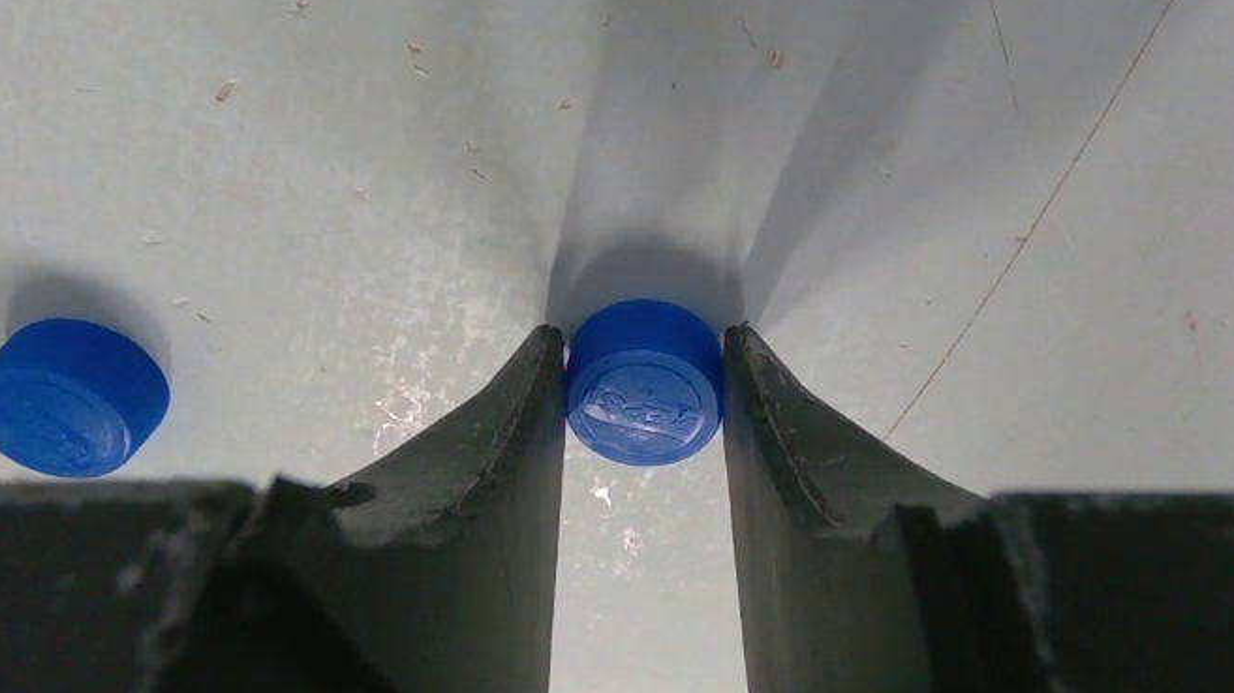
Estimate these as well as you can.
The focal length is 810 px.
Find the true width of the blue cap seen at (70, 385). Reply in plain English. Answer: Approximately 3.0 cm.
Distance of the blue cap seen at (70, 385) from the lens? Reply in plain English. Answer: About 14.6 cm from the camera.
